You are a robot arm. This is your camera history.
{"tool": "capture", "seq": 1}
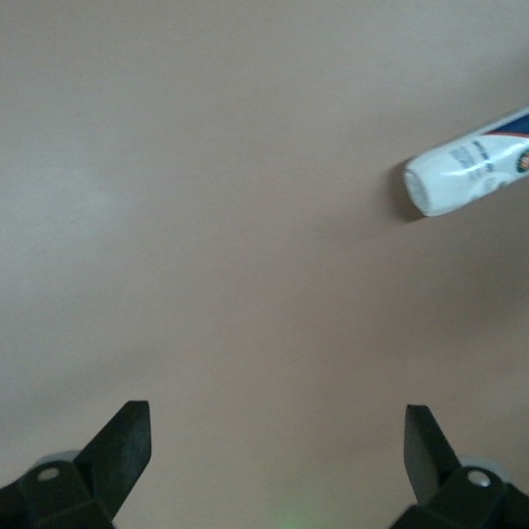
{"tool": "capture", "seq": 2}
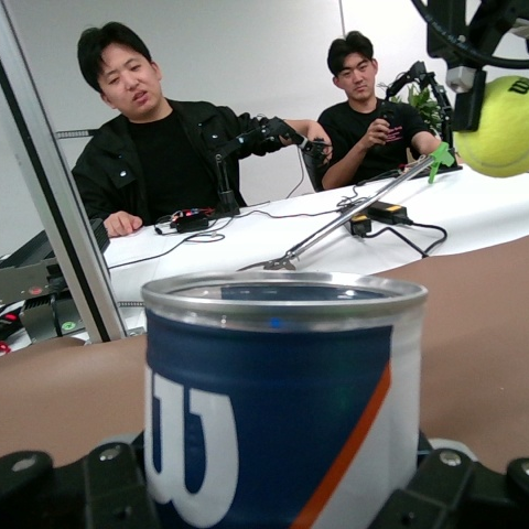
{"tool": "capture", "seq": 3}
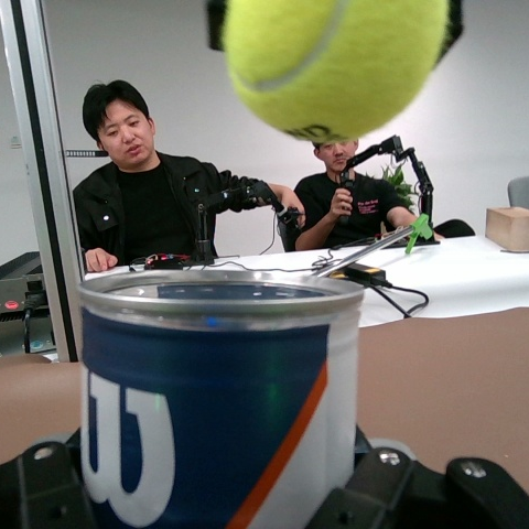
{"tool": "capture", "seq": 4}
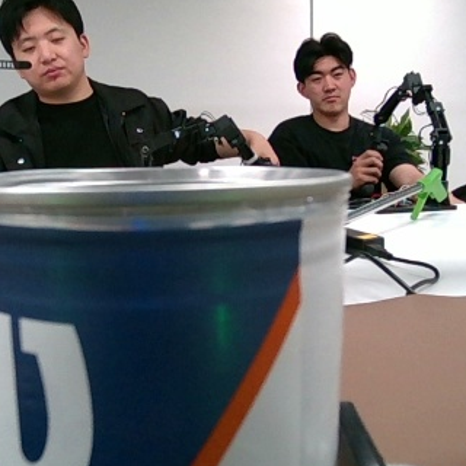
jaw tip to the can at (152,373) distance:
8.5 cm
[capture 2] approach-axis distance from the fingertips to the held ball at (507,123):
19.8 cm
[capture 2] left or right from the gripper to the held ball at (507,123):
Right
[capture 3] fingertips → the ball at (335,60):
13.9 cm
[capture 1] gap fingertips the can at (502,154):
42.6 cm
